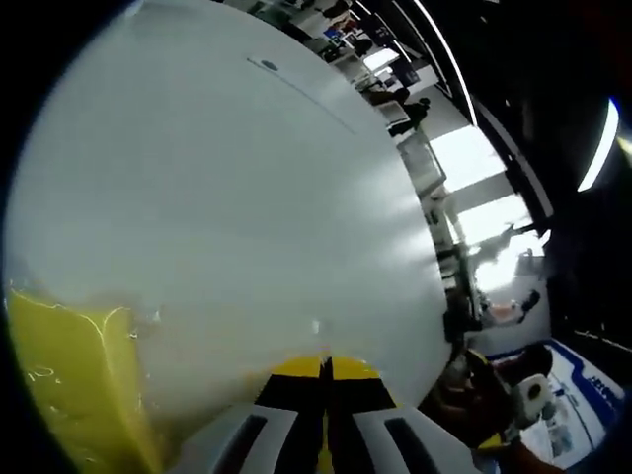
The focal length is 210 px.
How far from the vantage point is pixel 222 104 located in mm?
151

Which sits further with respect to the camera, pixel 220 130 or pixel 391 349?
pixel 391 349

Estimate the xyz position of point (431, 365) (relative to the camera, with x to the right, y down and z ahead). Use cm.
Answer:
(21.9, 22.7, 35.9)

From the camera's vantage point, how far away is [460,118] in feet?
11.936

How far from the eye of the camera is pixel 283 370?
0.291 feet

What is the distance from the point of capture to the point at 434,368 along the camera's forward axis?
37.0cm

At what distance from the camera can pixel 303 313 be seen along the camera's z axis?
162 millimetres

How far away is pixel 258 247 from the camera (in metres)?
0.148

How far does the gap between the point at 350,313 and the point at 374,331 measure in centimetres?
5.2

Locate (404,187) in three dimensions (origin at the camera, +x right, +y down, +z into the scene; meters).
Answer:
(0.245, -0.224, 0.603)

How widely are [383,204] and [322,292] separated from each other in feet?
0.860

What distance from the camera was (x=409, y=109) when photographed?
2365 millimetres

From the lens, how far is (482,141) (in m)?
3.369

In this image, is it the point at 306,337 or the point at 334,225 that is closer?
the point at 306,337

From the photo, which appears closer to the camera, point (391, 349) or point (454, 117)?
point (391, 349)

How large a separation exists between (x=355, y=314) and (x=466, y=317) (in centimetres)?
57.3

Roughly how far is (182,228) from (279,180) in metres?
0.107
